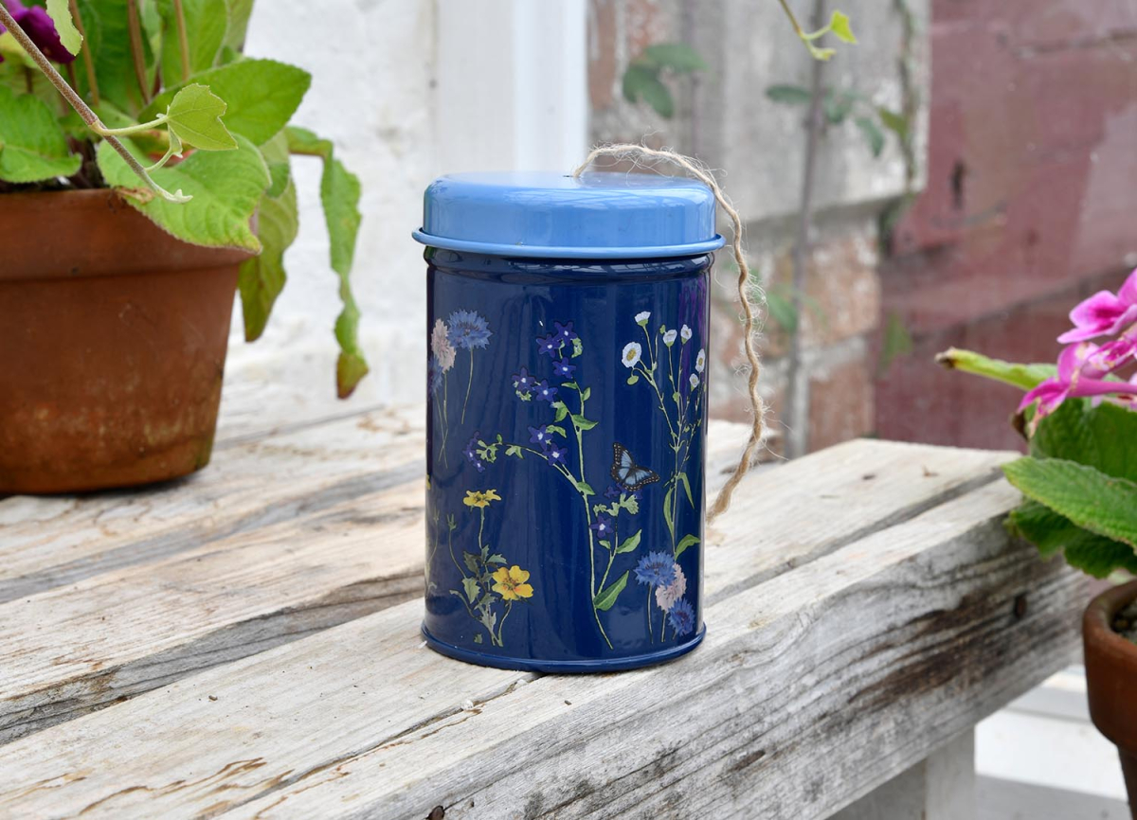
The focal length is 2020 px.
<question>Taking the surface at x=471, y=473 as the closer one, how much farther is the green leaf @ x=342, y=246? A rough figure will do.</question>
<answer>177 millimeters</answer>
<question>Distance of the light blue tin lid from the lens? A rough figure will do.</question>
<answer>488 millimeters</answer>
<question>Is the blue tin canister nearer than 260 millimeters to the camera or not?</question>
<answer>no</answer>
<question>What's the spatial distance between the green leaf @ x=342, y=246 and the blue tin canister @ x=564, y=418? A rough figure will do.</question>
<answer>213 millimeters</answer>
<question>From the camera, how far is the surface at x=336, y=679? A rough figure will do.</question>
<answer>516 millimeters</answer>
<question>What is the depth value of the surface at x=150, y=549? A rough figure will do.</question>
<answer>611 millimeters</answer>
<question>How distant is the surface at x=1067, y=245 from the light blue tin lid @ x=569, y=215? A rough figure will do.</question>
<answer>535 millimeters</answer>
